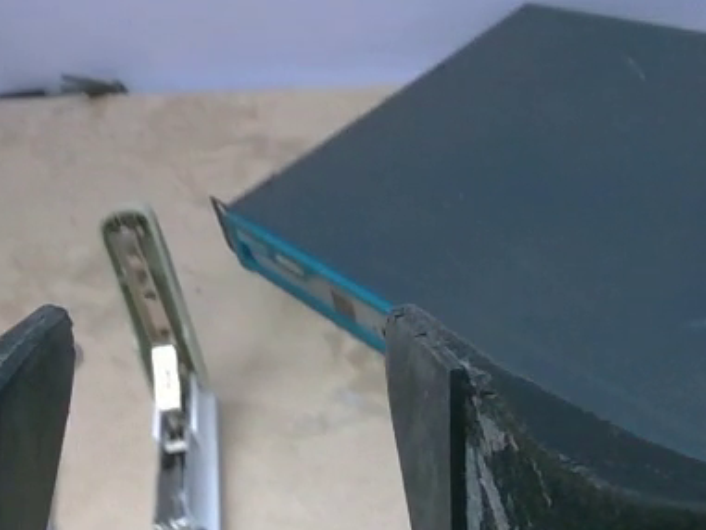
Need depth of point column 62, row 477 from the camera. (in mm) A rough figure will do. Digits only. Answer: 402
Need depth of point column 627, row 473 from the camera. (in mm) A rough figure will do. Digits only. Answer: 78
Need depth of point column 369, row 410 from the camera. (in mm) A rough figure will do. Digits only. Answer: 401
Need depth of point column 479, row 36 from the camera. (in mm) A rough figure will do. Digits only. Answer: 579
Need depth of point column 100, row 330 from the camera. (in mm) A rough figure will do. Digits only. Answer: 485
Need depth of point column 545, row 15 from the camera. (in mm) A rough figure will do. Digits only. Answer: 580
